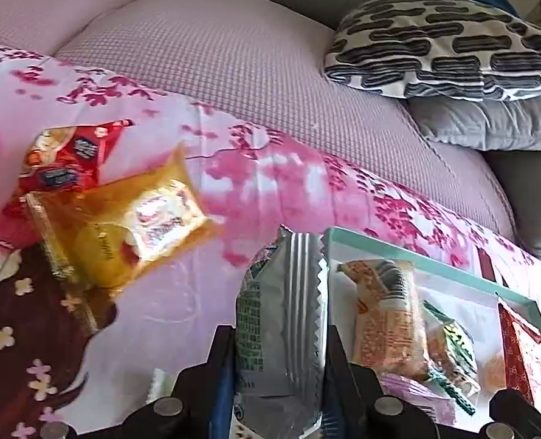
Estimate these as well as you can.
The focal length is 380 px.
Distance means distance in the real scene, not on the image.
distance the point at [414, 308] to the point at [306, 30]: 57.6 cm.
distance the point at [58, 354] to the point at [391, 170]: 38.6 cm.
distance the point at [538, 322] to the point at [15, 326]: 46.3 cm.
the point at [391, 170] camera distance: 42.3 cm.
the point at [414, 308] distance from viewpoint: 21.6 cm.
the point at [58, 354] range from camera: 15.3 cm.
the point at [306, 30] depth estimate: 62.5 cm.
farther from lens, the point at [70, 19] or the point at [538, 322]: The point at [70, 19].
